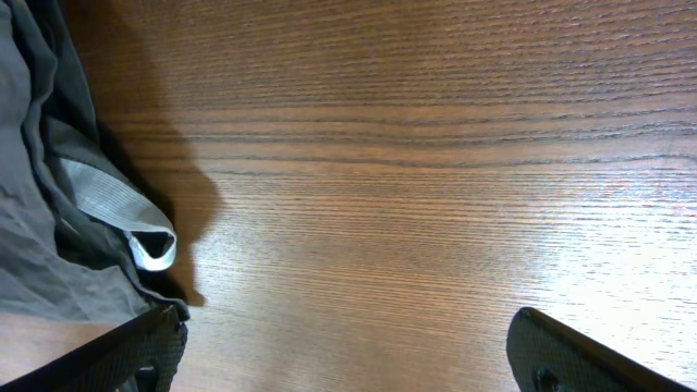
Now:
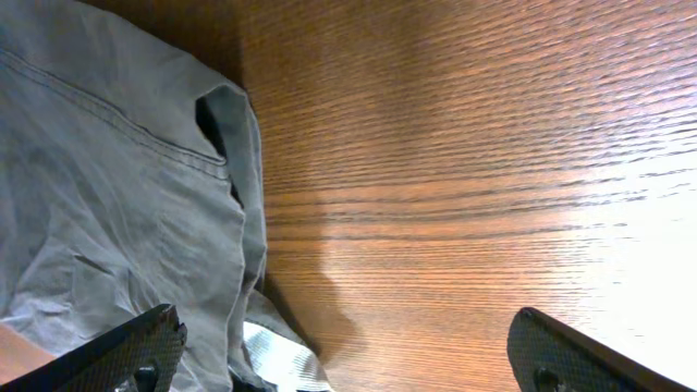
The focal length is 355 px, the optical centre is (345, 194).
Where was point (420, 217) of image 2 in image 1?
[417, 141]
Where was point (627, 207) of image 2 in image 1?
[602, 144]
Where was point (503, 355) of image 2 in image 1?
[467, 292]
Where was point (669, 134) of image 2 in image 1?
[646, 77]
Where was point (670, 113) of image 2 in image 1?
[650, 57]
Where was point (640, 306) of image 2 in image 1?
[595, 243]
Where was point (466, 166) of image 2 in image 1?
[470, 91]
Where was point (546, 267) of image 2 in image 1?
[523, 200]
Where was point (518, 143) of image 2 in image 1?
[521, 73]
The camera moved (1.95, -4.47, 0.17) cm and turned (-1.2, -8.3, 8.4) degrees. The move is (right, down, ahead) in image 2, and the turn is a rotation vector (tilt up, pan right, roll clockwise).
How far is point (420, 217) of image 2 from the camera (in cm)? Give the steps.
Same point in image 1: (417, 141)
Lens distortion: small
Corrected for the turn = (417, 141) rotated by (1.2, 8.3, -8.4) degrees = (463, 117)
Disparity in y = 117 - 217 = -100 px
Pixels from centre = 117 - 194 = -77 px
Depth = (focal length * move down - pixels from centre * move ahead) / disparity = (355 * (-4.47) - (-77) * 0.17) / (-100) = (-1586.85 - (-13.09)) / (-100) = -1573.76 / (-100) = 15.7 cm
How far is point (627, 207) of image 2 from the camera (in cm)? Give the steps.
Same point in image 1: (602, 144)
Lens distortion: small
Corrected for the turn = (602, 144) rotated by (1.2, 8.3, -8.4) degrees = (679, 83)
Disparity in y = 83 - 207 = -124 px
Pixels from centre = 83 - 194 = -111 px
Depth = (focal length * move down - pixels from centre * move ahead) / disparity = (355 * (-4.47) - (-111) * 0.17) / (-124) = (-1586.85 - (-18.87)) / (-124) = -1567.98 / (-124) = 12.6 cm
